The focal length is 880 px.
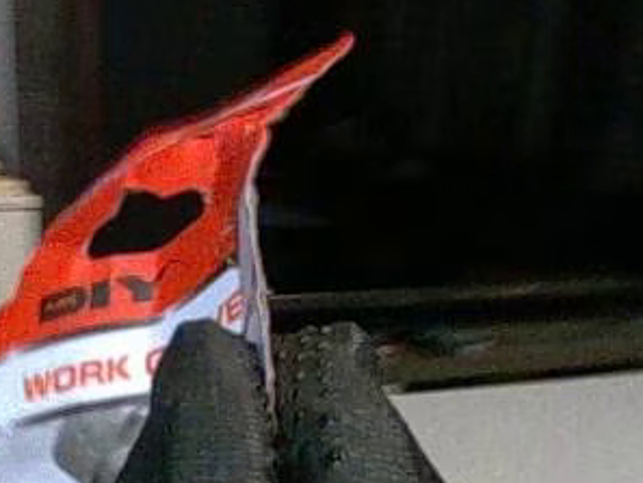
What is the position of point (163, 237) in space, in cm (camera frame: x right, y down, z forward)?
(-2.7, -0.1, 14.7)

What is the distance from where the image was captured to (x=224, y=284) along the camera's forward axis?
0.430 ft

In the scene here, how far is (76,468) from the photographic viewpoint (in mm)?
125

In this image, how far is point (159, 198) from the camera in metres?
0.151

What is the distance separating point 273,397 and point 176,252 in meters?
0.057

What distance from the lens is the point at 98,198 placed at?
5.91 inches

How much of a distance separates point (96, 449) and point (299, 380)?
53 mm

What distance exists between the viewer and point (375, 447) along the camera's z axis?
75mm

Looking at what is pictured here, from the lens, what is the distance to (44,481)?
125mm

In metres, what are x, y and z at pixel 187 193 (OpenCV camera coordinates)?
(-0.024, -0.008, 0.150)

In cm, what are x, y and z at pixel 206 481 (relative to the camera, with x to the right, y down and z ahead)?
(-0.9, 1.8, 6.6)

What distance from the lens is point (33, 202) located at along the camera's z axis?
1.074 meters

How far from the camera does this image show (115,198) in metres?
0.149

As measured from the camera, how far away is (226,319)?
0.412ft
